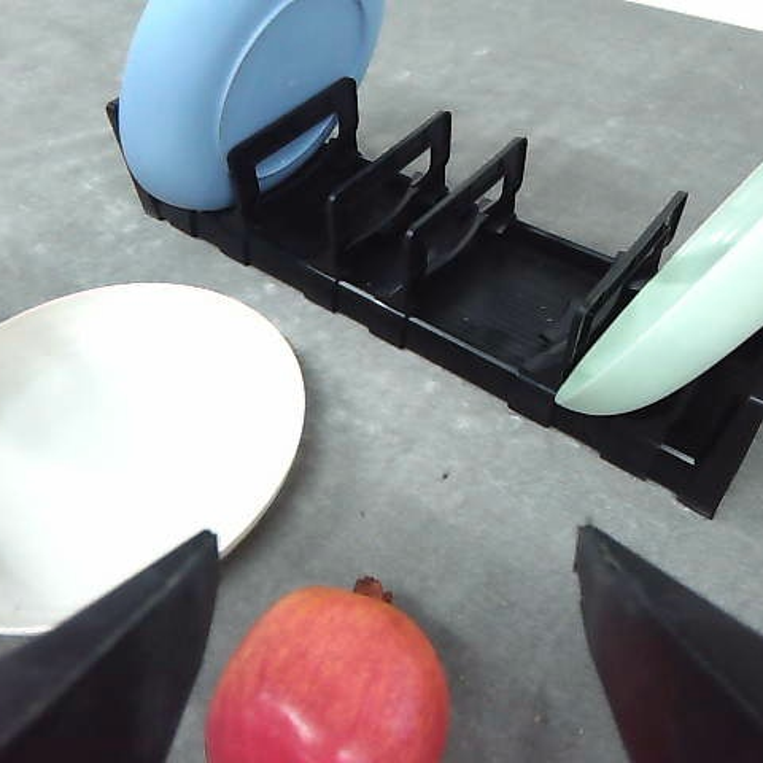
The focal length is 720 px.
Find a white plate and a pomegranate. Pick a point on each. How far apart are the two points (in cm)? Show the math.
White plate: at (80, 445), depth: about 36.5 cm
Pomegranate: at (331, 676), depth: about 21.4 cm
Gap in the image plane: about 15.1 cm
Depth gap = 36.5 - 21.4 = 15.1 cm
Total distance = sqrt(gap in the image plane^2 + depth gap^2) = sqrt(15.1^2 + 15.1^2) = 21.4 cm
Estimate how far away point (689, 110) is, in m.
0.54
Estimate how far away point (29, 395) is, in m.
0.39
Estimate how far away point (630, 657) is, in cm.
10.1
